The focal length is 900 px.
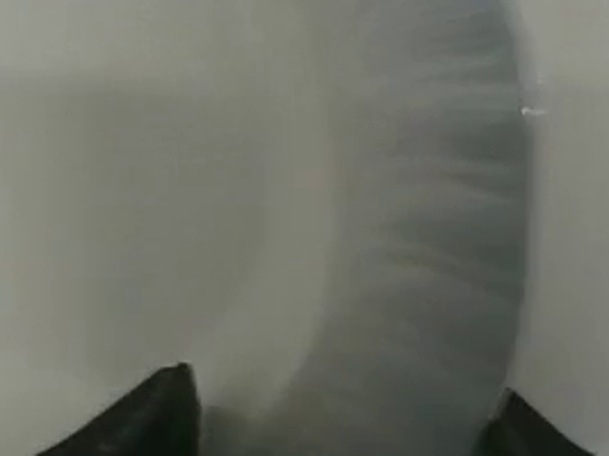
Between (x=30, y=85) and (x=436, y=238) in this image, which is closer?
(x=436, y=238)

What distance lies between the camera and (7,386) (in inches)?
6.54

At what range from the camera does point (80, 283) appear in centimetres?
15.7

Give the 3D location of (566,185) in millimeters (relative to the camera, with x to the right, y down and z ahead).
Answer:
(41, -7, 138)

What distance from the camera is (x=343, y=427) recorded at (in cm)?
13.6

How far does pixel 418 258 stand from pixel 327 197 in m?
0.02

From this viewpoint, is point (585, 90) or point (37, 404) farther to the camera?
point (37, 404)

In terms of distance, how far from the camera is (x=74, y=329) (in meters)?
0.16

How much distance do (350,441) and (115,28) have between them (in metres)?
0.07

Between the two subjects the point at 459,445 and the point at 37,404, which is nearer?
the point at 459,445

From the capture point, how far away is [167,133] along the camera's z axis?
0.14m

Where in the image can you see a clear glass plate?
(87, 144)

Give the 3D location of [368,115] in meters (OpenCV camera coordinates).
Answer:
(0.010, -0.017, 0.133)

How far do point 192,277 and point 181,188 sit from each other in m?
0.01

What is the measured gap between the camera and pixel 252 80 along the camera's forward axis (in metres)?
0.14

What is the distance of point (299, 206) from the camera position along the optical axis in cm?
13.9

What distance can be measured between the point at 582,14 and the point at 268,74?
1.87 inches

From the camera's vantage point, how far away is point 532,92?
13.5 centimetres
